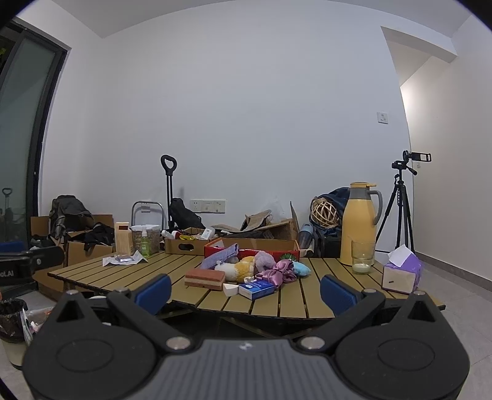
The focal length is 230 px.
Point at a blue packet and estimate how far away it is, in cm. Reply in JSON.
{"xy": [257, 289], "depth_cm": 52.7}
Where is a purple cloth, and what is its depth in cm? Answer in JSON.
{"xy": [220, 257], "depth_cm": 70.6}
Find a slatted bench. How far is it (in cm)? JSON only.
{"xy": [148, 271], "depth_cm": 71.6}
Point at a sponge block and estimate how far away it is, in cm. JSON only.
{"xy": [204, 278], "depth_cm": 58.1}
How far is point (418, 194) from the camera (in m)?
2.368
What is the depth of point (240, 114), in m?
1.511
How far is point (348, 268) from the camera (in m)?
0.750
